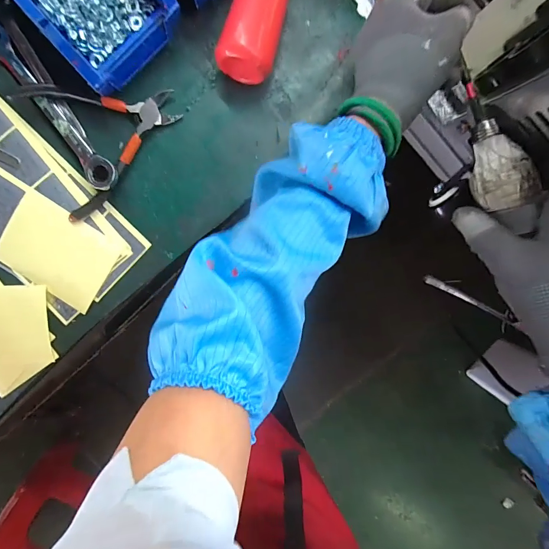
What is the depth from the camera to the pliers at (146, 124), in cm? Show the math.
Edges: (5, 97), (169, 97)
Physical span across the view ≈ 15.7 cm
Span in pixels = 169 − 5 = 164 px
Focal length ≈ 340 px
Distance = focal length × physical span ÷ span in pixels = 340 × 15.7 ÷ 164 = 32.5 cm
